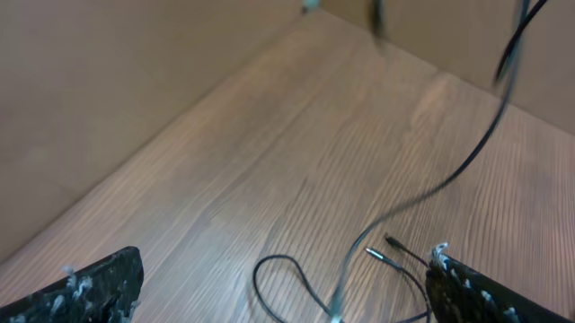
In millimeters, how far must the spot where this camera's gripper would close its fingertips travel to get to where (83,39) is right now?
350

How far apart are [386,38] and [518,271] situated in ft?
2.00

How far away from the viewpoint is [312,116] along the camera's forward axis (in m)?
0.59

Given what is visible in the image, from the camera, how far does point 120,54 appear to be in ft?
1.19

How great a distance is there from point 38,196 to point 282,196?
330 mm

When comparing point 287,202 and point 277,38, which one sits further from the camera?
point 277,38

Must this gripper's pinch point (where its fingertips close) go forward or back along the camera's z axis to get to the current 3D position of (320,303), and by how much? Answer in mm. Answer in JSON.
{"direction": "forward", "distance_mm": 309}

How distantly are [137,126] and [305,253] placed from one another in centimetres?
32.8

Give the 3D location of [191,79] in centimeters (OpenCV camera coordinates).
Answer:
(-17.1, -14.6, 51.4)

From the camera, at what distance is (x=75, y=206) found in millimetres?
421

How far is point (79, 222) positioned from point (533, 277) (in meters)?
0.71

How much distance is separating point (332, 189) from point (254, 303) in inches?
8.70

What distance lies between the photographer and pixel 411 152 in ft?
1.92

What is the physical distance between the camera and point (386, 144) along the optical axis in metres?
0.58

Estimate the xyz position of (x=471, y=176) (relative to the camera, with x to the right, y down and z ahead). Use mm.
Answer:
(364, 29, 577)

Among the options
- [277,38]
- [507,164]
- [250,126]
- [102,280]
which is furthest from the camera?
[277,38]

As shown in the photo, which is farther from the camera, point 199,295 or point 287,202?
point 287,202

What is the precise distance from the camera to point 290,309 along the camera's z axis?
396 mm

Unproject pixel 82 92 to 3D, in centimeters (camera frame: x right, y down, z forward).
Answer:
(-24.6, -8.2, 34.4)

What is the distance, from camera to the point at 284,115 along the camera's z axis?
1.907 ft

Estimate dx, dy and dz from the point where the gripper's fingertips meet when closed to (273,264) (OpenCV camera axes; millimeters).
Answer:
(-21, 115, 329)

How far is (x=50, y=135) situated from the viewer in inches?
13.27

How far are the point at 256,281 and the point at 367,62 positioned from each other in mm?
573

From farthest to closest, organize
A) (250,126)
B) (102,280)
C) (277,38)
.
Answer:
(277,38), (250,126), (102,280)

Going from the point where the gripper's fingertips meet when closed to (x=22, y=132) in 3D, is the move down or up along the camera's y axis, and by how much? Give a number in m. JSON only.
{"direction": "up", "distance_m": 0.065}

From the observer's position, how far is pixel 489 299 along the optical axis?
0.07 m

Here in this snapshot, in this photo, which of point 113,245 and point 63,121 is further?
point 113,245
